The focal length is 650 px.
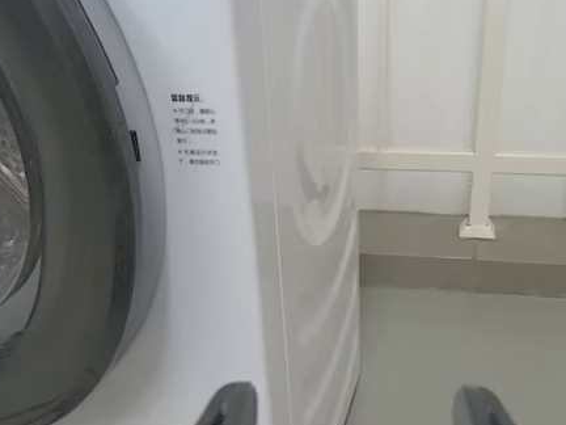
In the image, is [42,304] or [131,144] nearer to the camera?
[131,144]

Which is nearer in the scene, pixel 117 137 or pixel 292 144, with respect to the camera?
pixel 117 137

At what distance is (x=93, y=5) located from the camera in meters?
0.395

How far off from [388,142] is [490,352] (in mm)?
440

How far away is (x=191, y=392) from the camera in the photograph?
0.495 m

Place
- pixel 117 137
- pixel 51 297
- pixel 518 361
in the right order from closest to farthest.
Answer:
1. pixel 117 137
2. pixel 51 297
3. pixel 518 361

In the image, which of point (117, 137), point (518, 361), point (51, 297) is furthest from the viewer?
point (518, 361)

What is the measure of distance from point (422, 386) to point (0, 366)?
59.3cm

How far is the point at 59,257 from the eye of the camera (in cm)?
44.5

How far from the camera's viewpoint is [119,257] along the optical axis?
414 millimetres

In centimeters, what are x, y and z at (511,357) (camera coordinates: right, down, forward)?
(34.6, 21.9, 95.2)

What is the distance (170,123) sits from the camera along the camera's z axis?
0.420m

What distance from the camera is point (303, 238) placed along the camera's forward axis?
21.63 inches

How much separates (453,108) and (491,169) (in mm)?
128

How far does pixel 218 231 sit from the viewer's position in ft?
1.435

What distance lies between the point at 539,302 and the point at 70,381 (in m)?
0.892

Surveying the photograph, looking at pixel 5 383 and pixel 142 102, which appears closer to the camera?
pixel 142 102

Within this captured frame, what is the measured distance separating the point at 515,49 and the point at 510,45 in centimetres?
1.1

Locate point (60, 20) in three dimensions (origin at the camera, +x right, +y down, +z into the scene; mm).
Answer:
(-119, -102, 374)

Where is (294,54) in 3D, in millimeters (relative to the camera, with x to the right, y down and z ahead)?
(8, -114, 497)

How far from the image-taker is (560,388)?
869 mm

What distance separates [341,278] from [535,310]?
20.96 inches

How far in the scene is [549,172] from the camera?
1.139m
